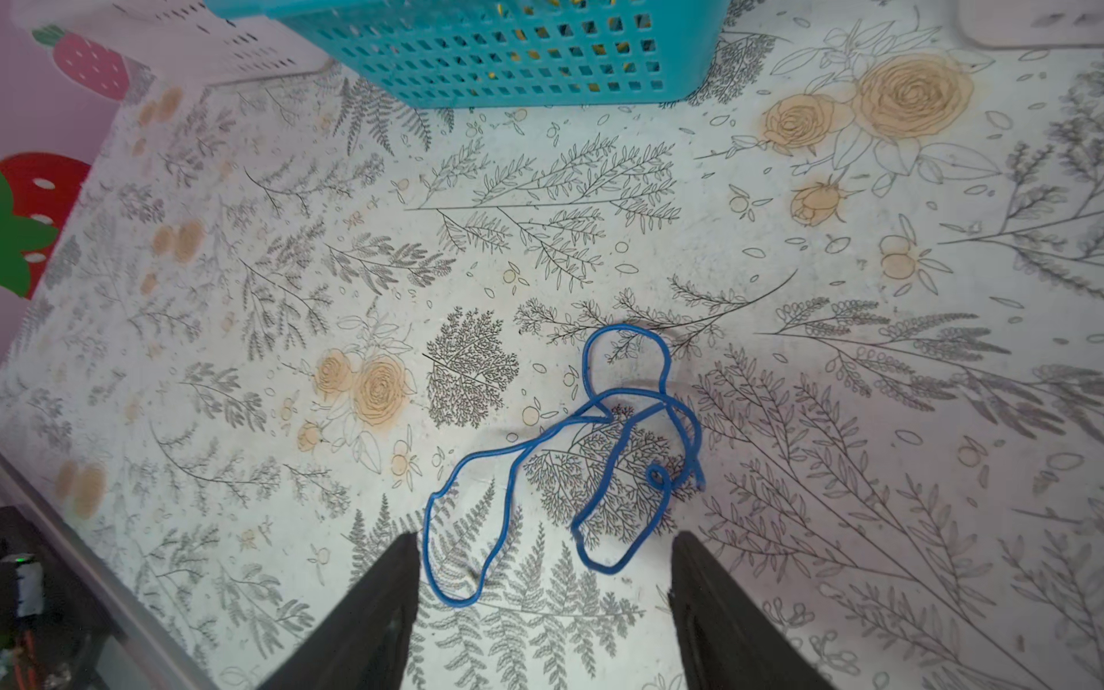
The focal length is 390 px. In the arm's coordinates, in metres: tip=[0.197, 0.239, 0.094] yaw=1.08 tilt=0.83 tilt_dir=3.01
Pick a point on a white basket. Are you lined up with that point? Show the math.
White basket: at (170, 34)
Spot straight below the gripper: (609, 513)
Gap right in the image ~ -0.291 m
Gap up in the image ~ 0.303 m
Image right, in the arm's axes = (cos(yaw), sin(yaw)) = (cos(1.08), sin(1.08)) = (0.471, 0.882)
Image up, in the arm's axes = (-sin(yaw), cos(yaw)) = (-0.882, 0.471)
Move = gap right * image right + gap up * image up = -0.291 * (0.471, 0.882) + 0.303 * (-0.882, 0.471) = (-0.404, -0.114) m
Goal = tip + move = (0.197, 0.239) + (-0.404, -0.114) = (-0.207, 0.125) m
Length of the move = sqrt((-0.404)**2 + (-0.114)**2) = 0.420 m
Lined up (within 0.02 m)? 0.420 >= 0.02, so no
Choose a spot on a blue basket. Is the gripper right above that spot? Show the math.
Blue basket: at (454, 53)
Spot straight below the gripper: (609, 513)
Gap right in the image ~ -0.051 m
Gap up in the image ~ 0.197 m
Image right, in the arm's axes = (cos(yaw), sin(yaw)) = (cos(1.08), sin(1.08)) = (0.471, 0.882)
Image up, in the arm's axes = (-sin(yaw), cos(yaw)) = (-0.882, 0.471)
Move = gap right * image right + gap up * image up = -0.051 * (0.471, 0.882) + 0.197 * (-0.882, 0.471) = (-0.198, 0.048) m
Goal = tip + move = (0.197, 0.239) + (-0.198, 0.048) = (-0.001, 0.287) m
Length of the move = sqrt((-0.198)**2 + 0.048**2) = 0.204 m
Lined up (within 0.02 m)? 0.204 >= 0.02, so no
